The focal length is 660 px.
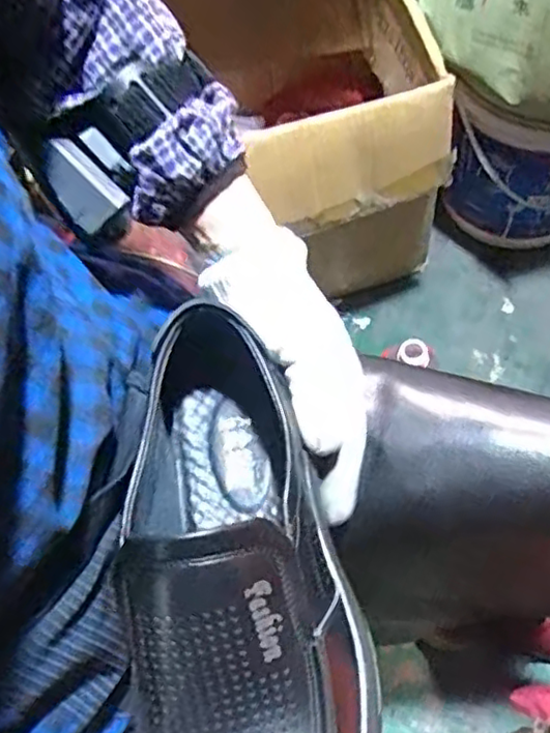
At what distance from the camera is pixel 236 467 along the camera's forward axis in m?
0.361

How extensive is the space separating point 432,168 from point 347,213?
0.105 m

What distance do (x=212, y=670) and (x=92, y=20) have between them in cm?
30.7

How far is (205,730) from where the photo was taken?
26.3 centimetres

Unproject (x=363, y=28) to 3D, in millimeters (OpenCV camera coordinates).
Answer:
(116, -405, 864)

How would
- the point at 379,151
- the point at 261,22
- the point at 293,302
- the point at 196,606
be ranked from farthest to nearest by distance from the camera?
the point at 261,22 > the point at 379,151 > the point at 293,302 > the point at 196,606

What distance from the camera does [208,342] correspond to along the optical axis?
448 millimetres

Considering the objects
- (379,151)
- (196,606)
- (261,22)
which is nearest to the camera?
(196,606)

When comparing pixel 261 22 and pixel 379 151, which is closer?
pixel 379 151

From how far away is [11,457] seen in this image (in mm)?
275

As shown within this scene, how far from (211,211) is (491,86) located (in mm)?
506

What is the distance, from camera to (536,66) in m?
0.684

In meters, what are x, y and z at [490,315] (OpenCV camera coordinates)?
(0.318, -0.072, 0.949)

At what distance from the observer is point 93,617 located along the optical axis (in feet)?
1.138

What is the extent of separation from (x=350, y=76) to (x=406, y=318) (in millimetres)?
323

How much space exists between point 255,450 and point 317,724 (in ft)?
0.478

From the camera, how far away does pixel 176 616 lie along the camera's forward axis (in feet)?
0.855

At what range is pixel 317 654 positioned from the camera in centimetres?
27.3

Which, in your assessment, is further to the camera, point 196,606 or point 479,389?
point 479,389

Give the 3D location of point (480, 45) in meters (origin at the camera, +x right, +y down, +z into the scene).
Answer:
(0.224, -0.337, 0.731)

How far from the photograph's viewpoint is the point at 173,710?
26.5cm

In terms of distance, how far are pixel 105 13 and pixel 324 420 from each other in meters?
0.225

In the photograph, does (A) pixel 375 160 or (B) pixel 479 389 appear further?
(A) pixel 375 160
